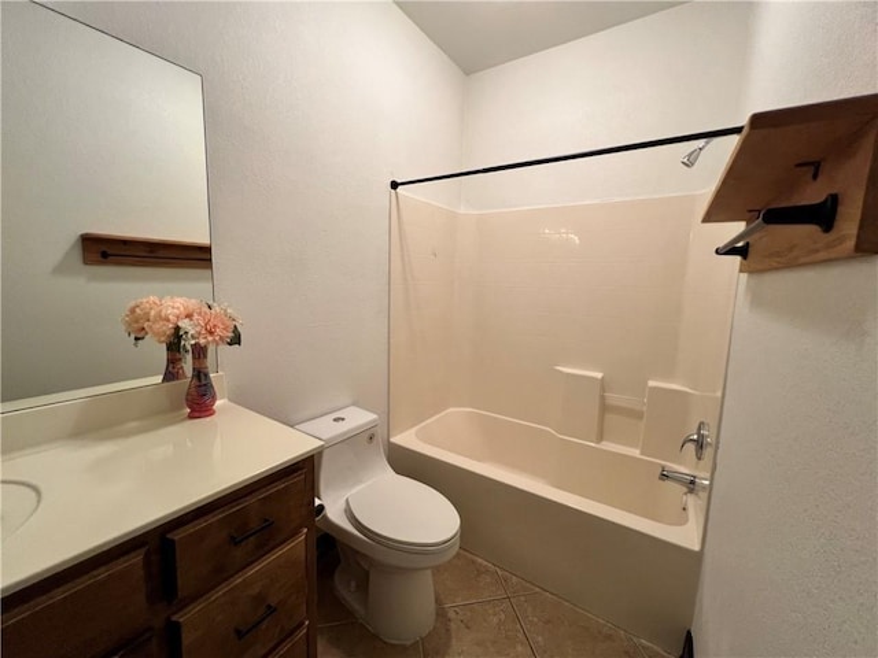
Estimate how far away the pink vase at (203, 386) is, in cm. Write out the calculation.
Opposite edges: (200, 344), (200, 418)
Actual size ~ 22.3 cm
Size in pixels = 418 - 344 = 74 px
Focal length ~ 350 px
Depth = focal length * actual size / size in pixels = 350 * 22.3 / 74 = 105.5 cm
